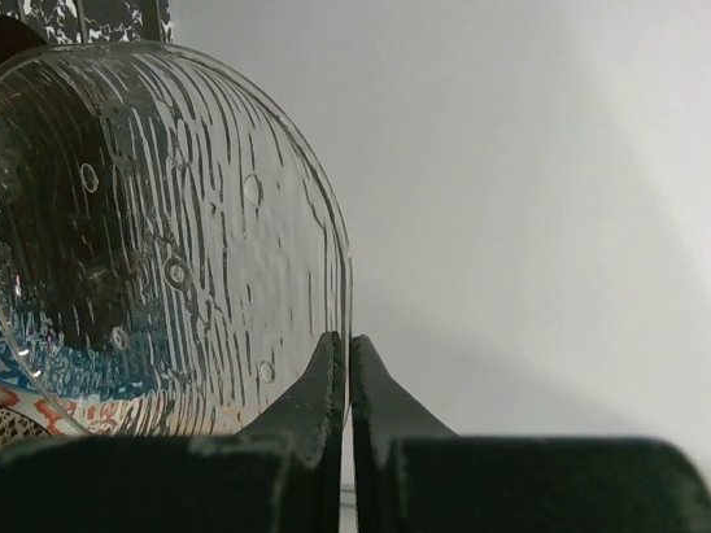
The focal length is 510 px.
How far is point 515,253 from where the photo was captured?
627mm

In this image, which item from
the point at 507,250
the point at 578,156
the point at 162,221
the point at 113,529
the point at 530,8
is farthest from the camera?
the point at 507,250

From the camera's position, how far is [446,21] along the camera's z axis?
544 mm

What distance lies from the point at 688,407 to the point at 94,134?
77.6 cm

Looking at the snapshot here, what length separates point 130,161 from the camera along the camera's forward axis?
0.182m

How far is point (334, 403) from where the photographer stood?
0.294ft

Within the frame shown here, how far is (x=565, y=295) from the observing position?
0.640 metres

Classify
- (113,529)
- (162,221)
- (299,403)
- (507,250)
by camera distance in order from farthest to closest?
1. (507,250)
2. (162,221)
3. (299,403)
4. (113,529)

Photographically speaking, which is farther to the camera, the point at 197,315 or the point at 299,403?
the point at 197,315

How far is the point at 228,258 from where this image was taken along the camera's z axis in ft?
0.617

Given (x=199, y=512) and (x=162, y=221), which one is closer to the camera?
(x=199, y=512)

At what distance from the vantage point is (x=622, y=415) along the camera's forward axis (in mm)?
694

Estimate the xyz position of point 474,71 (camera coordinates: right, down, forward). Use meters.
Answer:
(0.130, -0.214, 0.559)

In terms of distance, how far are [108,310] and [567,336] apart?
1.962ft

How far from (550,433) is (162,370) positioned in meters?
0.653

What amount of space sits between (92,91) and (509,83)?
0.484m

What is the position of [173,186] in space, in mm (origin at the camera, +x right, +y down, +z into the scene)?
(-66, -29, 182)

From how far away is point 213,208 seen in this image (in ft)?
0.602

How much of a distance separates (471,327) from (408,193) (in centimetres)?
19.8

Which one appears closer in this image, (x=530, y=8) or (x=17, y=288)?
(x=17, y=288)

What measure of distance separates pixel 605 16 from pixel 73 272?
0.563 metres

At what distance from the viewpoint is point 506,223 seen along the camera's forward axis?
0.615 meters

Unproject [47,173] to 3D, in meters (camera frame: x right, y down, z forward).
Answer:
(-0.115, -0.035, 0.187)
